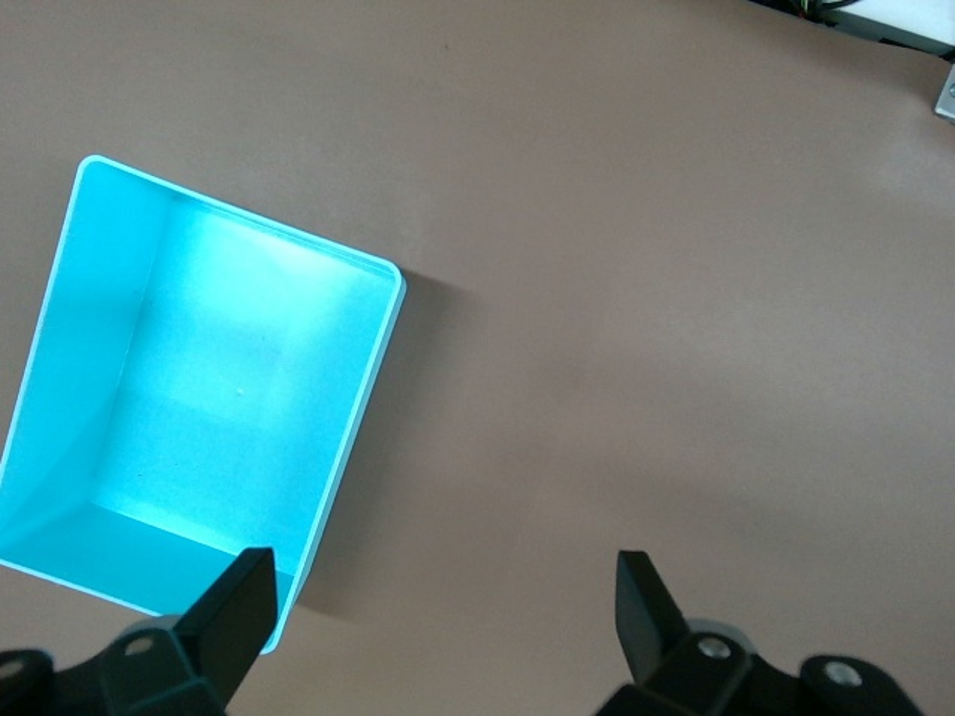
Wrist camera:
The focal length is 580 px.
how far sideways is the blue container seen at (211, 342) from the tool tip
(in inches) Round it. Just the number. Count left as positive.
9
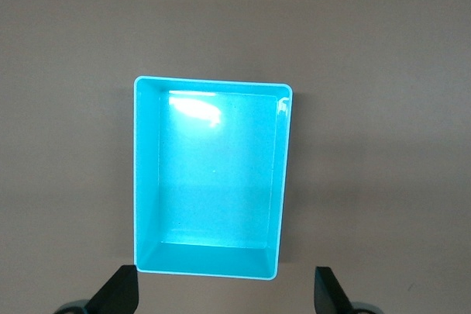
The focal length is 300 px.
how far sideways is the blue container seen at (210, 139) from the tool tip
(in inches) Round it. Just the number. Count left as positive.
2
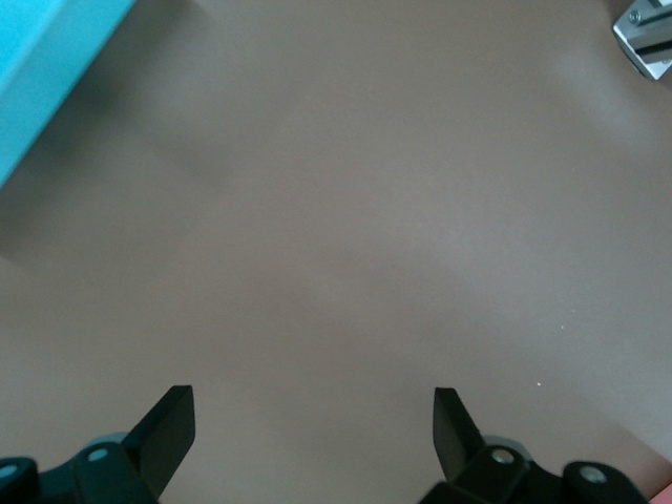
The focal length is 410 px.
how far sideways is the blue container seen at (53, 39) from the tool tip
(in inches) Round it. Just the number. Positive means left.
8
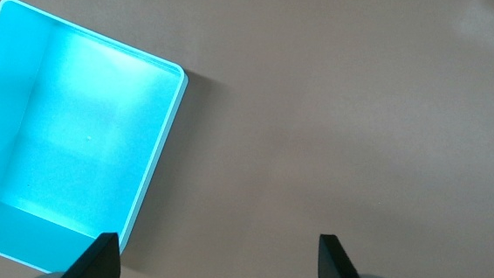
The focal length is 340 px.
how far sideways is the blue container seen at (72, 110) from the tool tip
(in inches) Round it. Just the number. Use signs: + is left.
10
